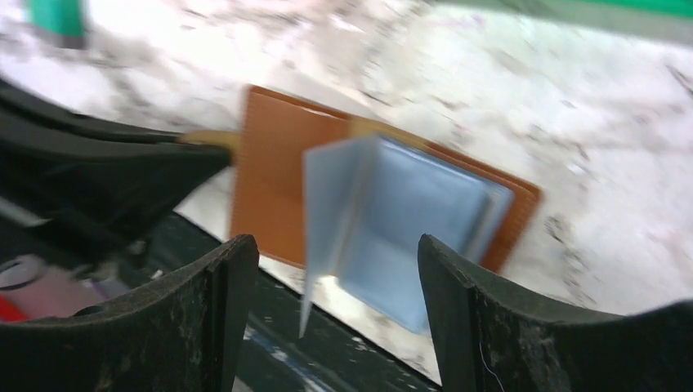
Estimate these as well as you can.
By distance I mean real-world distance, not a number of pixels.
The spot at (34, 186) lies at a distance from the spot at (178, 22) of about 14.1 cm.
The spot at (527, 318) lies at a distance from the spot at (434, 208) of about 11.5 cm.
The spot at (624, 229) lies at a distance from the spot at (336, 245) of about 13.8 cm.
